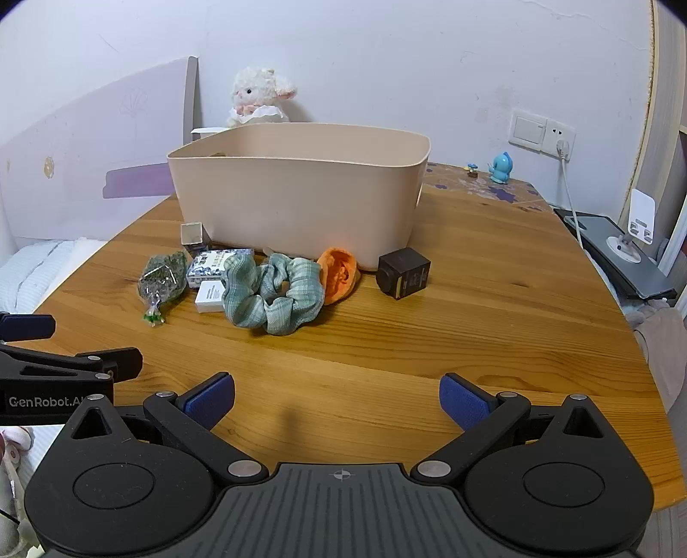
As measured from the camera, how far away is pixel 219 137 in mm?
398

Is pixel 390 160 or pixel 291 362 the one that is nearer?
pixel 291 362

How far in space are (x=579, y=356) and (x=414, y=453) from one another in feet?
0.636

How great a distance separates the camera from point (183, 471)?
52mm

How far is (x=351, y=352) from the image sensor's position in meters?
0.250

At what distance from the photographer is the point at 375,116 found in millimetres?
650

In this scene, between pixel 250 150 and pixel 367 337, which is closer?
pixel 367 337

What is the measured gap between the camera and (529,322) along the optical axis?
0.278 metres

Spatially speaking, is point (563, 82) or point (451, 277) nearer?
point (451, 277)

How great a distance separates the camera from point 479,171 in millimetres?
674

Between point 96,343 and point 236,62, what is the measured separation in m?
0.727

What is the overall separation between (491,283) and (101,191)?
1106 mm

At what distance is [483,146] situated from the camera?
63.6 cm

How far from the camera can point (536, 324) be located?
27.6 cm

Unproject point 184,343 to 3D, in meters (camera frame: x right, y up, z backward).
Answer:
(-0.137, -0.036, -0.250)

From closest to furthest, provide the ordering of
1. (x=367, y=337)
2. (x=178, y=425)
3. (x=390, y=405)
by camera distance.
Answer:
(x=178, y=425) < (x=390, y=405) < (x=367, y=337)

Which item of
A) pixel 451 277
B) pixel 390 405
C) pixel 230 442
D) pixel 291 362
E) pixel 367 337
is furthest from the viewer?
pixel 451 277

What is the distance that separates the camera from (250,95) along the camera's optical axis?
56.1 cm

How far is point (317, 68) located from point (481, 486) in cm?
79.3

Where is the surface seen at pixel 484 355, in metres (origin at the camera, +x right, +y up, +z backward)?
(0.118, -0.045, -0.248)

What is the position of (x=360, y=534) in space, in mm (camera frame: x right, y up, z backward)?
(3, -37, -41)

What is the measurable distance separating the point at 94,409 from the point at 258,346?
0.607ft

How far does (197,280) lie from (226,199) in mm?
88
